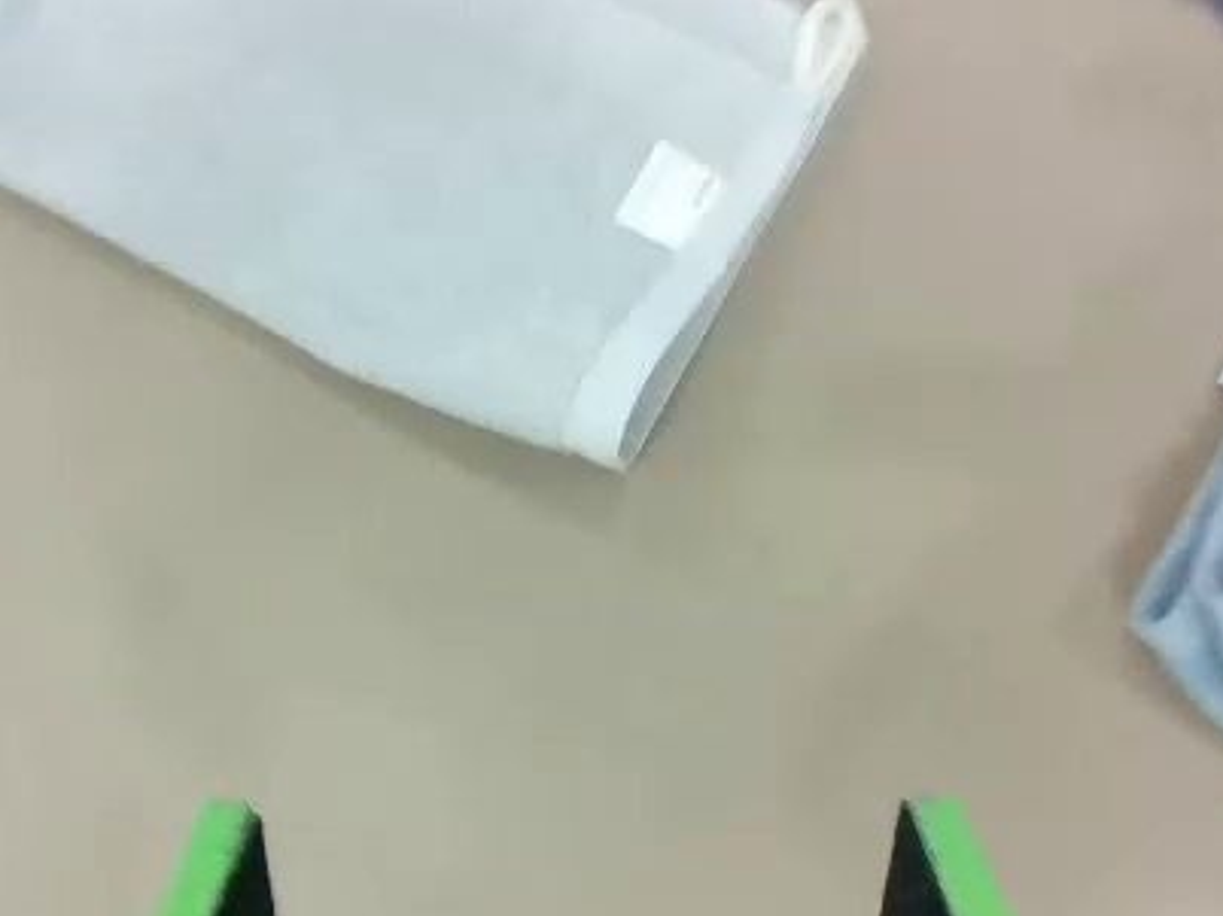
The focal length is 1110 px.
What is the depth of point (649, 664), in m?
0.378
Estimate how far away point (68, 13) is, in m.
0.387
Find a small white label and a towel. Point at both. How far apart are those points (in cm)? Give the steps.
Small white label: at (676, 187), depth ≈ 36.2 cm
Towel: at (442, 120), depth ≈ 37.1 cm
Difference across the image ≈ 8.6 cm
Depth difference = 37.1 - 36.2 = 0.9 cm
Total distance = sqrt(difference across the image^2 + depth difference^2) = sqrt(8.6^2 + 0.9^2) = 8.6 cm
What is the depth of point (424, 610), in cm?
38.7
